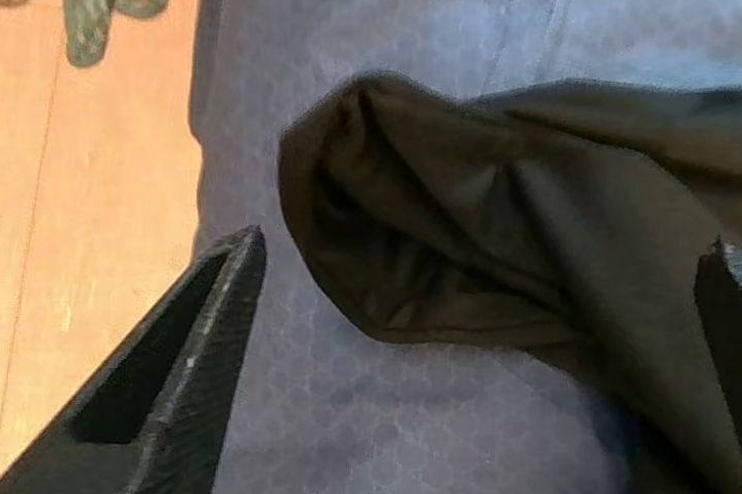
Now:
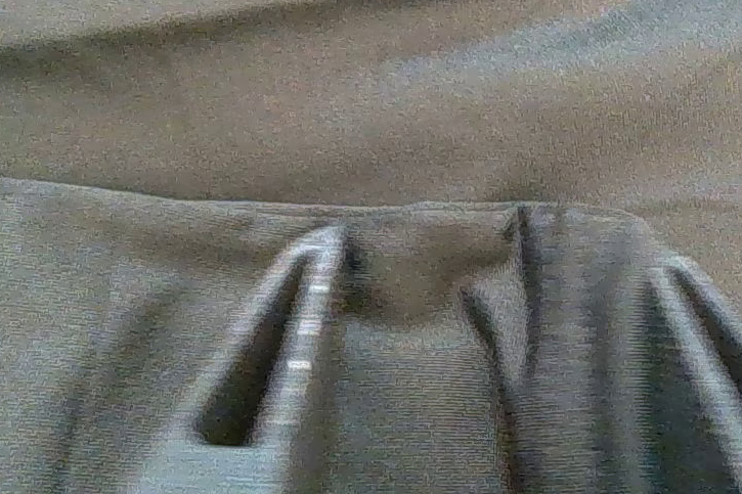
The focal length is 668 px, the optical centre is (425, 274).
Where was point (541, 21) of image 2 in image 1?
out of view
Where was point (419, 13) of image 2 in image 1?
out of view
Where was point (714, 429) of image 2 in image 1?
on the gripper
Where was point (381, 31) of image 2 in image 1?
out of view
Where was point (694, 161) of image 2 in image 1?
out of view
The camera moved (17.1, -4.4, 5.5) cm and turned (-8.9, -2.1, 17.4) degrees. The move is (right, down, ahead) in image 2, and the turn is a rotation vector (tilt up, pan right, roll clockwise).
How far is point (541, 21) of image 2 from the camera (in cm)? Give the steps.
Same point in image 1: out of view, so can't triangulate
Depth by eye ≈ 14.5 cm
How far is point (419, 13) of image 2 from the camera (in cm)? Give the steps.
Same point in image 1: out of view, so can't triangulate
Depth by eye ≈ 14.3 cm
